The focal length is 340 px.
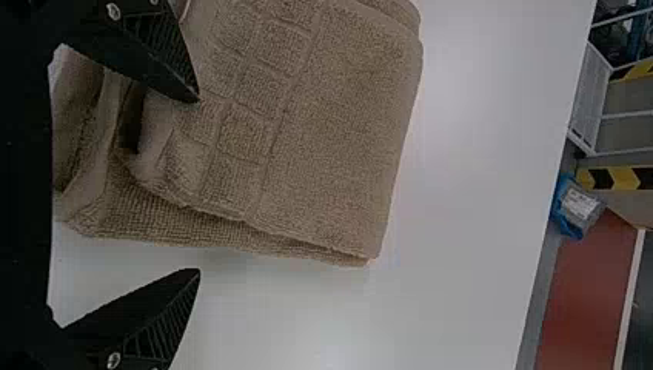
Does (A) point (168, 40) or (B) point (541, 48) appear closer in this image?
(A) point (168, 40)

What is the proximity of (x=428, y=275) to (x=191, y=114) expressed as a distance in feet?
0.767

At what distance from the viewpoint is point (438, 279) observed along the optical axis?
30.3cm

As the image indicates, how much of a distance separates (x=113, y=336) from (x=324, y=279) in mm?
151

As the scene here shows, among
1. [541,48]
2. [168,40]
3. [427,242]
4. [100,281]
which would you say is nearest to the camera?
[168,40]

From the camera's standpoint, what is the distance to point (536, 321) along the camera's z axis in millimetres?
1694

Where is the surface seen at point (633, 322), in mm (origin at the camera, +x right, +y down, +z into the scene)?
(1982, 913, 2181)

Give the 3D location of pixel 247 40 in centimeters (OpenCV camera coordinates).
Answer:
(-4.9, -8.2, 19.2)

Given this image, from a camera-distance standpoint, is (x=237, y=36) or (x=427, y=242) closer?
(x=237, y=36)

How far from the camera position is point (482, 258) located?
33.0 centimetres

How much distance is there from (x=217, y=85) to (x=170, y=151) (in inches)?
1.82

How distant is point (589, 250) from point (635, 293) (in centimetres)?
67.0

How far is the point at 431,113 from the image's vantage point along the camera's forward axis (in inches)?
11.85

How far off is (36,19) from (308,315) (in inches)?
8.55

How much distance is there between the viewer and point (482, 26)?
33.4cm

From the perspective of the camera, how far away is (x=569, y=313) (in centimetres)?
182.8

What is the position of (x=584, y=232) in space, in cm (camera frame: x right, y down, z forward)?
(130.3, 24.9, 170.7)

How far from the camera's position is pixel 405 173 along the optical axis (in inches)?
11.28

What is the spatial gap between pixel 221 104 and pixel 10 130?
102 millimetres

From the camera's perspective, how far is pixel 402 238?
0.932 ft

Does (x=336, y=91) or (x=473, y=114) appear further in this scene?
(x=473, y=114)

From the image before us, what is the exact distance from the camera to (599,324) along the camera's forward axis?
1981 mm

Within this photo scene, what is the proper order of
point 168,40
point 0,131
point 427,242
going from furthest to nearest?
point 427,242 > point 168,40 > point 0,131
